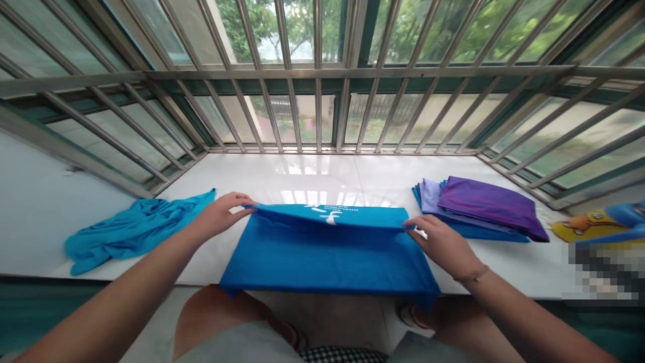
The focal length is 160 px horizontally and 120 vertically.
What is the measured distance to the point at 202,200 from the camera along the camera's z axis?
0.558 meters

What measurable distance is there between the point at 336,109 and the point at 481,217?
2.312 ft

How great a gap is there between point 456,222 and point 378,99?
72.7cm

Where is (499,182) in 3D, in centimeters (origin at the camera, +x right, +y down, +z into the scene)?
(78.7, 3.5, 67.4)

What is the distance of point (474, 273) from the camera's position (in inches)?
10.63

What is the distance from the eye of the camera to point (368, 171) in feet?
2.949

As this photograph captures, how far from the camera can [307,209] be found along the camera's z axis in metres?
0.457

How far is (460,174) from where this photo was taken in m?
0.842

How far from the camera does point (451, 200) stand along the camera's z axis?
447 millimetres

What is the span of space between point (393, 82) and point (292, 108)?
1.282ft

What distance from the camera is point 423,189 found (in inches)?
21.33

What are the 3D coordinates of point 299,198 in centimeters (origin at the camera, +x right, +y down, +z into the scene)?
(-15.1, 23.6, 127.6)

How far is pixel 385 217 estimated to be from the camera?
456 mm

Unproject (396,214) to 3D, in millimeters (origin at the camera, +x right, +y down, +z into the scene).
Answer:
(242, 157, 483)

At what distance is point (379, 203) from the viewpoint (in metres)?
1.071

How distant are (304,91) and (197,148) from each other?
2.268 feet
